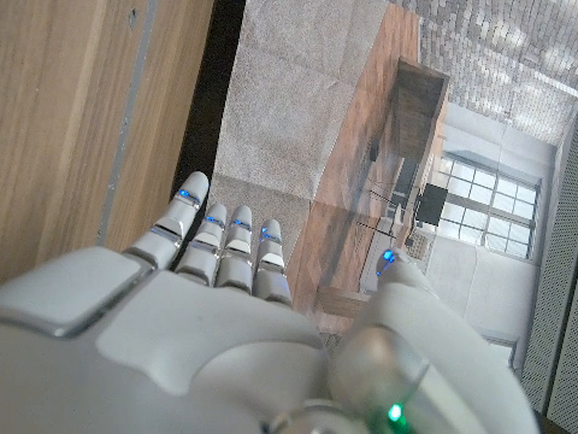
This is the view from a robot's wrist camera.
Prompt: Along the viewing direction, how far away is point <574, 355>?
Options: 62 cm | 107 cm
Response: 107 cm

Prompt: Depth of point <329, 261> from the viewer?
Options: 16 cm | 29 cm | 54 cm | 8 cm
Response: 54 cm

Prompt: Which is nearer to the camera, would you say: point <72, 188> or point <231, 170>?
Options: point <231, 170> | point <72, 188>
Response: point <72, 188>

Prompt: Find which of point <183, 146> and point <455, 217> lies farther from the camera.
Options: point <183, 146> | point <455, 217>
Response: point <455, 217>

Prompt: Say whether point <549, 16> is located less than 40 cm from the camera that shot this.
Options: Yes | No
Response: No

